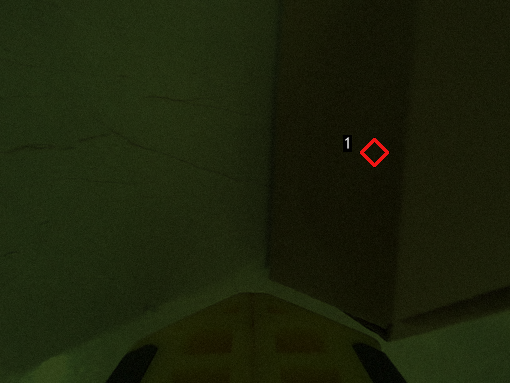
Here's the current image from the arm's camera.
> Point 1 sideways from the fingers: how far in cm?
right by 3.3 centimetres
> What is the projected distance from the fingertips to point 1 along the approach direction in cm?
about 1.4 centimetres
